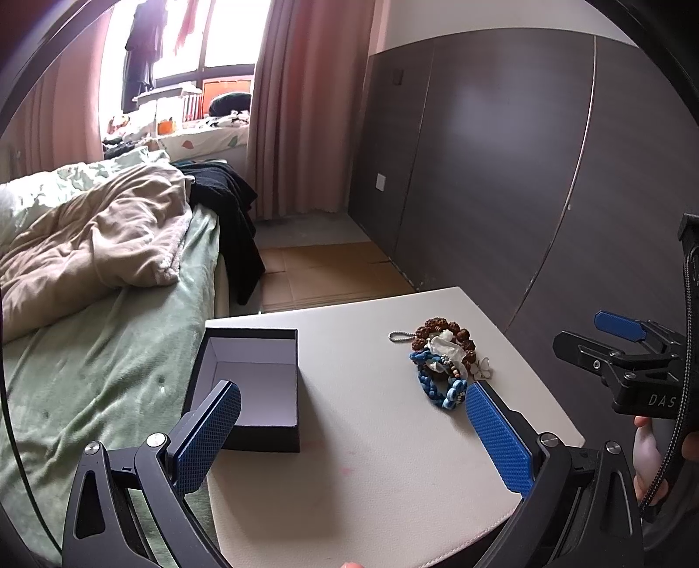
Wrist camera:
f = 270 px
Input: Which is farther from the spot the photo was taken from, the point at x=278, y=360 or the point at x=365, y=445?
A: the point at x=365, y=445 B: the point at x=278, y=360
Output: B
Input: Which is farther from the spot the photo was taken from, the point at x=147, y=412 or the point at x=369, y=102?
A: the point at x=369, y=102 B: the point at x=147, y=412
Output: A
Input: Camera-to-point at x=319, y=95 range?
A: 0.6 meters B: 0.3 meters C: 1.2 meters D: 2.6 meters
Output: C
Input: If you stretched a string from the point at x=147, y=412 straight to the point at x=319, y=95, how long would it be?
A: 0.8 meters B: 1.2 meters C: 1.7 meters D: 2.4 meters
Output: C
Input: please estimate depth for the point at x=369, y=188
A: 2.7 meters B: 0.5 meters C: 0.9 meters D: 1.5 meters
Output: D
Input: What's the z-distance of the point at x=219, y=113 from the camera?
A: 1.3 meters B: 3.7 meters C: 2.2 meters
Output: A
